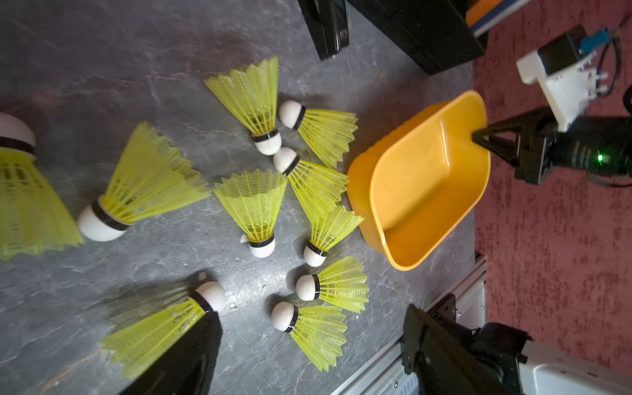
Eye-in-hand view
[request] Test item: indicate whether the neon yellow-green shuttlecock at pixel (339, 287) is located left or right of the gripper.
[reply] right
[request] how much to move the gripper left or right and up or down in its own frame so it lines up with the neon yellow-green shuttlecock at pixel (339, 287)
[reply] right by 0.030 meters; down by 0.118 meters
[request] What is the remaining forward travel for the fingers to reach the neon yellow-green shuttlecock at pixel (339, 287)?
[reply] 0.124 meters
